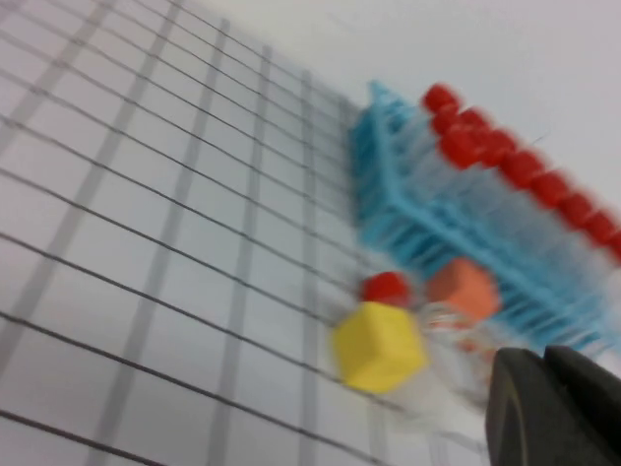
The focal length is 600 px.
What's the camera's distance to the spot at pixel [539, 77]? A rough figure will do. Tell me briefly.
Approximately 65 cm.
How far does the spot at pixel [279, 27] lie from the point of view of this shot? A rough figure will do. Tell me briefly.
Estimated at 60 cm.
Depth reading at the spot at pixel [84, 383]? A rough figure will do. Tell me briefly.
Depth: 24 cm.
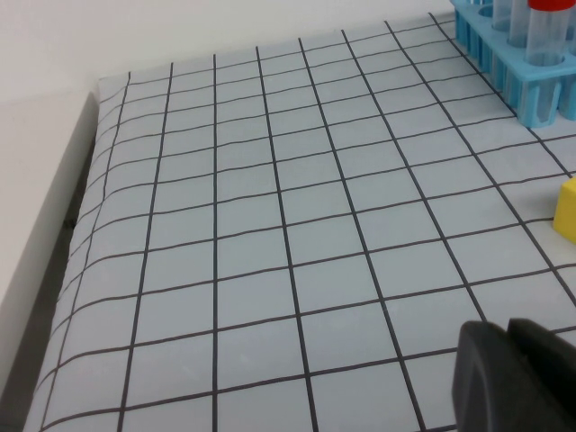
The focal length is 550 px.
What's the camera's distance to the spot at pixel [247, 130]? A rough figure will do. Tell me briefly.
Approximately 47 cm.
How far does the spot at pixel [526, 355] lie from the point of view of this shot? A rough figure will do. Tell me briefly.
Estimated at 10 cm.
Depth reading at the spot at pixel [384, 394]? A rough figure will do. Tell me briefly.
Depth: 26 cm.
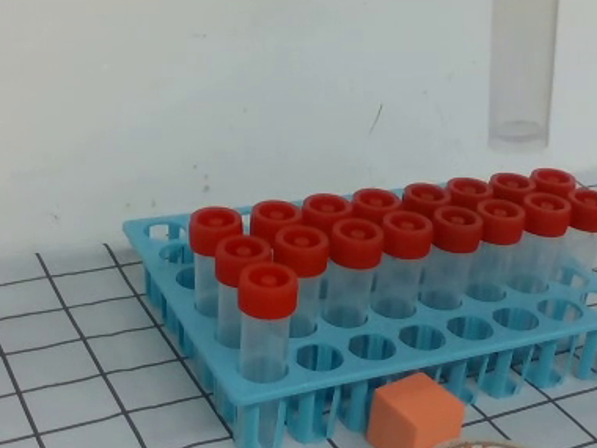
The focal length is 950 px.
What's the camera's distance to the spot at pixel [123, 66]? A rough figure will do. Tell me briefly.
Approximately 65 cm.
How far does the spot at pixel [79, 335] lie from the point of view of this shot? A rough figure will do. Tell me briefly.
Estimated at 59 cm.
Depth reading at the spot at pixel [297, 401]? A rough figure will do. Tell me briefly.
Depth: 50 cm.
